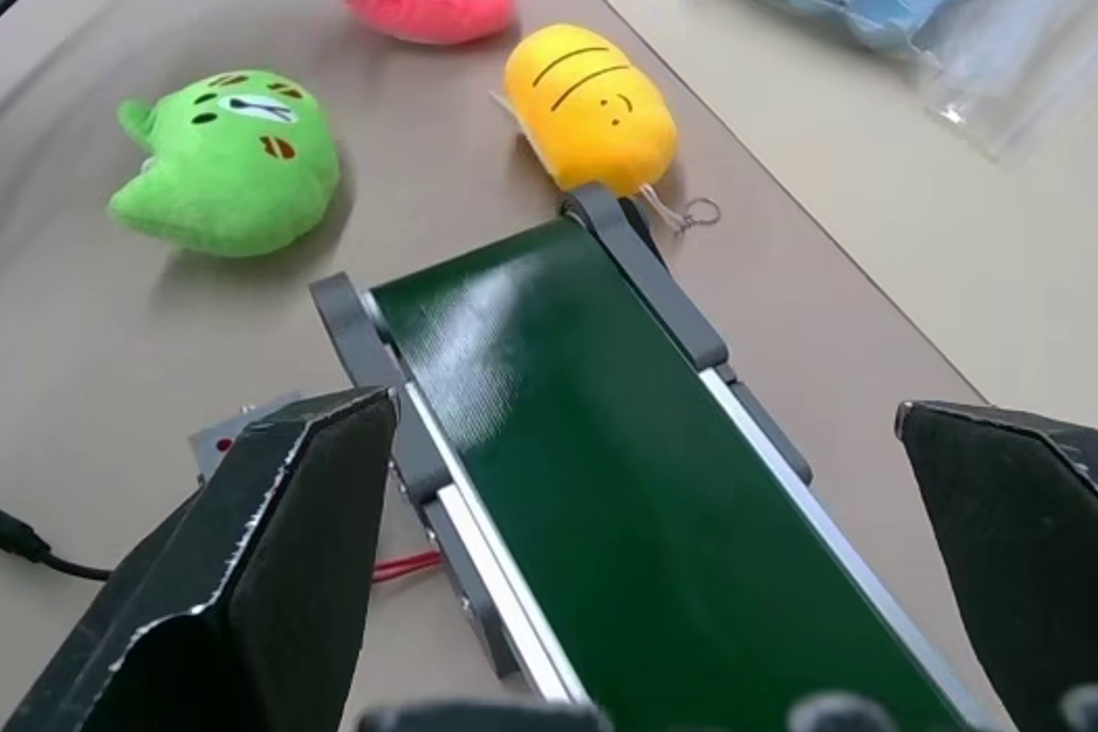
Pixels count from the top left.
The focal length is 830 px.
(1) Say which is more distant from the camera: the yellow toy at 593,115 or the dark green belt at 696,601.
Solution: The yellow toy
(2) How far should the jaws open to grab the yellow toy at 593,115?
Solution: 6.0 cm
